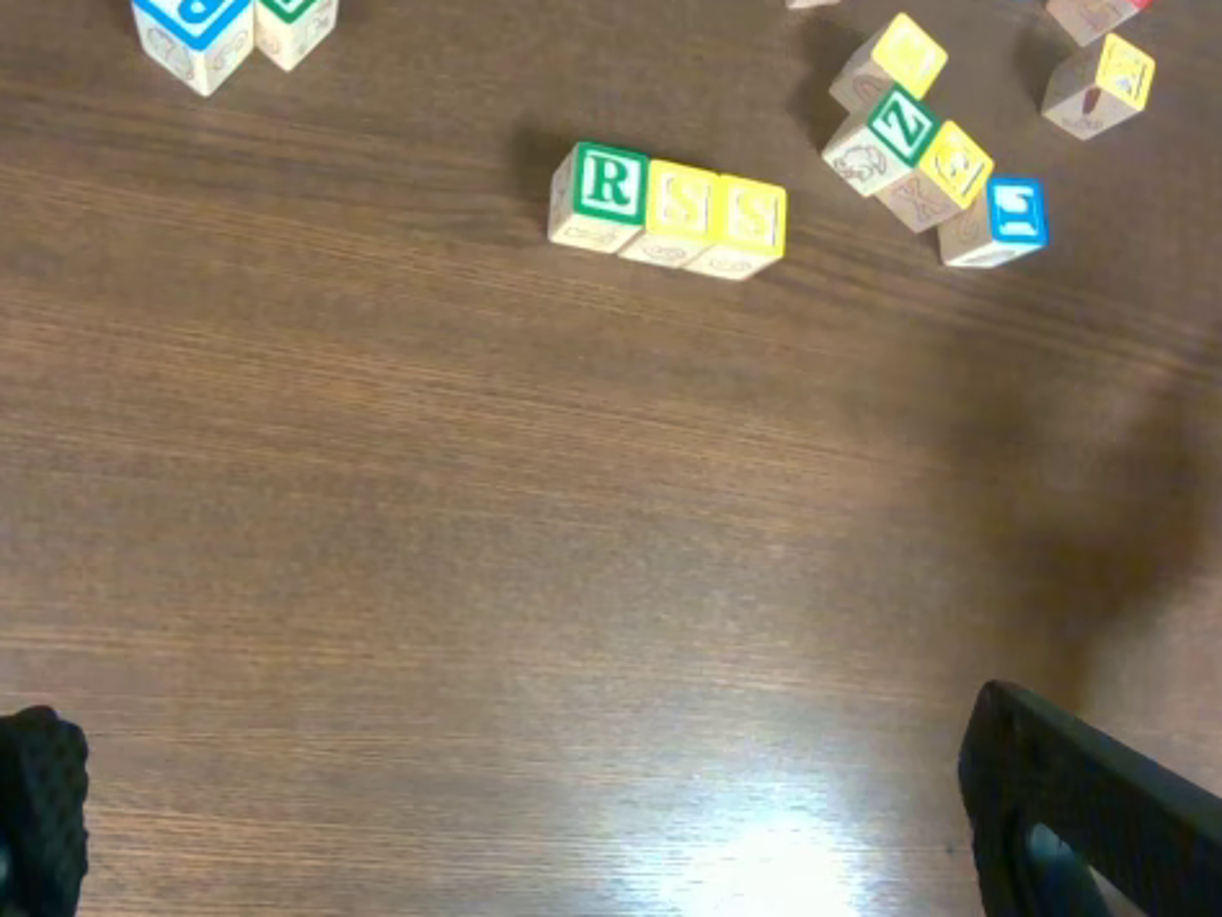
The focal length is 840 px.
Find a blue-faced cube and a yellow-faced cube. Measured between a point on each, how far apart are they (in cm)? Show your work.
Blue-faced cube: pixel (998, 231), depth ≈ 37.0 cm
Yellow-faced cube: pixel (750, 205), depth ≈ 33.8 cm
Difference in the image plane ≈ 12.1 cm
Depth difference = 37.0 − 33.8 = 3.2 cm
Straight-line distance = √(difference in the image plane² + depth difference²) = √(12.1² + 3.2²) = 12.5 cm
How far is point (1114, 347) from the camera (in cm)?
41.9
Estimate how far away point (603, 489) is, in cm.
34.0
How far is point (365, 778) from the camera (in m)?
0.303
